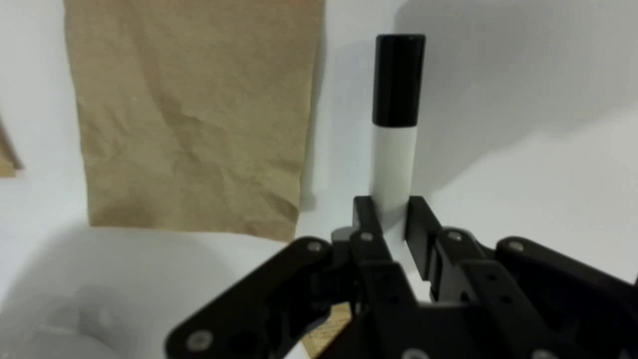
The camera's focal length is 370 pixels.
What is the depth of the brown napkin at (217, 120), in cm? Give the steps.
Physical span: about 10.1 cm
Opposite edges: (78, 120), (309, 120)
Apparent span = 309 - 78 = 231 px
Depth = focal length * physical span / apparent span = 370 * 10.1 / 231 = 16.2 cm
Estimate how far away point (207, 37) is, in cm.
14.9
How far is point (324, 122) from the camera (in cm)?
16.8
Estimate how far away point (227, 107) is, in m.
0.160
